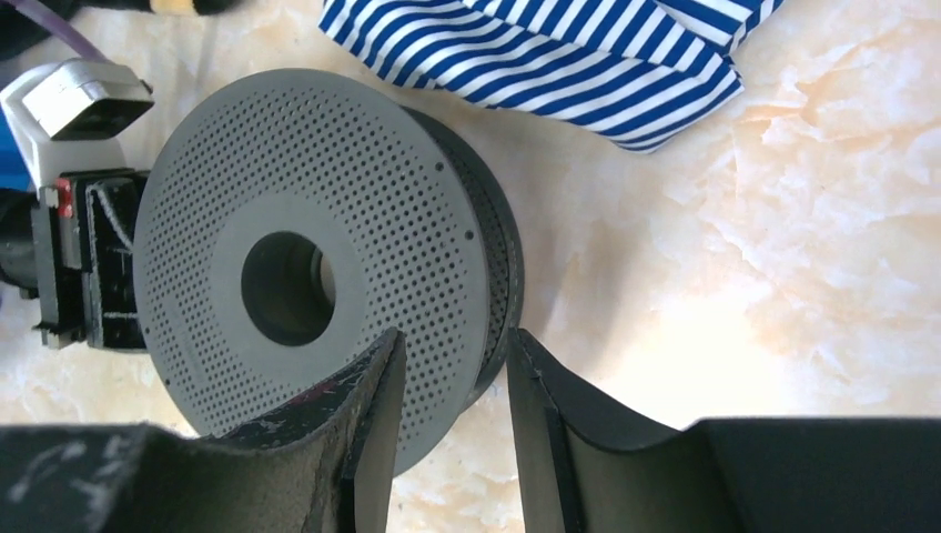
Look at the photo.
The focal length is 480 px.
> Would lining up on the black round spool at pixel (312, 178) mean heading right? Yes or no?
no
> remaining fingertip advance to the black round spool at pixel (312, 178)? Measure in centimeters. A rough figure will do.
9
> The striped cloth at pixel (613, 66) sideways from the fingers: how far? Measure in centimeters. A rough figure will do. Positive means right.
6
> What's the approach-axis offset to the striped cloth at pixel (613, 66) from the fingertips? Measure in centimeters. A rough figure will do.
11
